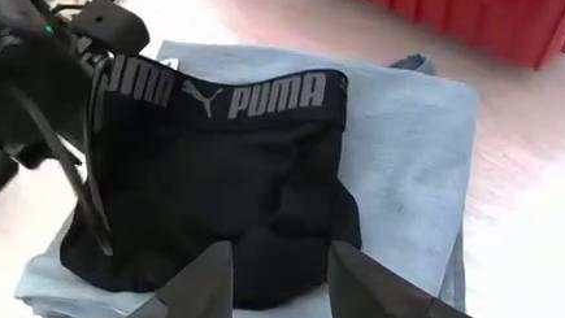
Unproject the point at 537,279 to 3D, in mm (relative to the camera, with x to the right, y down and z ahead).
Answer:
(201, 97, 347)

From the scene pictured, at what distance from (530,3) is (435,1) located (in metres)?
0.097

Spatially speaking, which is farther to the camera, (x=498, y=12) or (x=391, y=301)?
(x=498, y=12)

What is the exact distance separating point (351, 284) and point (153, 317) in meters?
0.043

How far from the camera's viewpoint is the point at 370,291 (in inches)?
3.11

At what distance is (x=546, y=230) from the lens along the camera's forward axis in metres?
0.365

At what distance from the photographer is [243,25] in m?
0.594

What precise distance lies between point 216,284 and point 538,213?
0.374 meters

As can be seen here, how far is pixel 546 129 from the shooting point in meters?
0.410

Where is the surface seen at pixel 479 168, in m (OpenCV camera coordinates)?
(0.178, 0.009, 0.402)

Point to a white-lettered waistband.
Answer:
(209, 101)

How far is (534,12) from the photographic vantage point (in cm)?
36.9

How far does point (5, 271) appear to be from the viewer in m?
0.465

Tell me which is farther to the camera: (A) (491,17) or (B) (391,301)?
(A) (491,17)

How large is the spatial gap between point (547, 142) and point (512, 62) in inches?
3.46

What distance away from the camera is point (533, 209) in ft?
1.233

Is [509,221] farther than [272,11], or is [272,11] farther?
[272,11]

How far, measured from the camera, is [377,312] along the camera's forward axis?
0.076m
